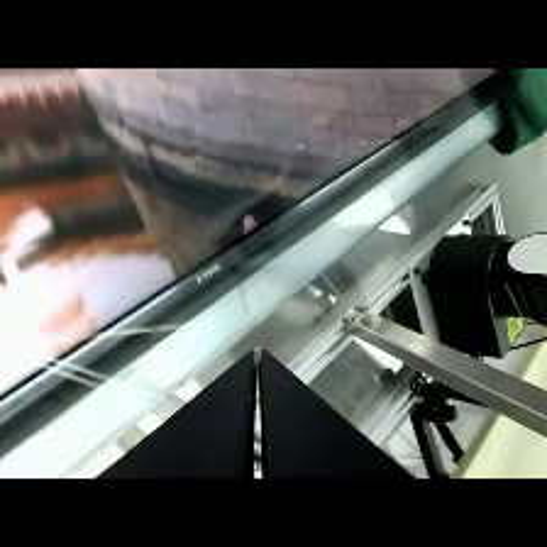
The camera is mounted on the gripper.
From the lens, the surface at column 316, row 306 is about 57.4 cm away.
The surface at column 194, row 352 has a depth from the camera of 46.7 cm.
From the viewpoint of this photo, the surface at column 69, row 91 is 39.5 cm away.
